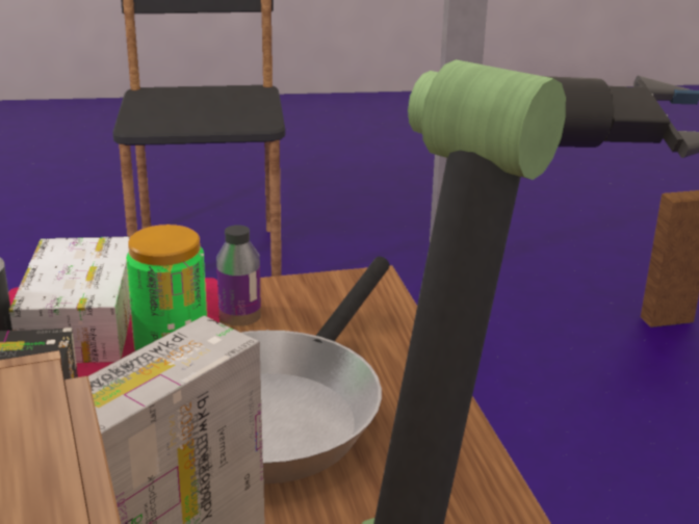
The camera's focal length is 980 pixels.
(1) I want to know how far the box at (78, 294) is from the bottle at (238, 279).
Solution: approx. 191 millimeters
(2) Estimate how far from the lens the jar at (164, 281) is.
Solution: approx. 1084 millimeters
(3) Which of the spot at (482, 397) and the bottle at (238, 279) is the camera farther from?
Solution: the spot at (482, 397)
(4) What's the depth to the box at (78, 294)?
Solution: approx. 1131 millimeters
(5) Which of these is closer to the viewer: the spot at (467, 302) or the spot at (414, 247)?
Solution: the spot at (467, 302)
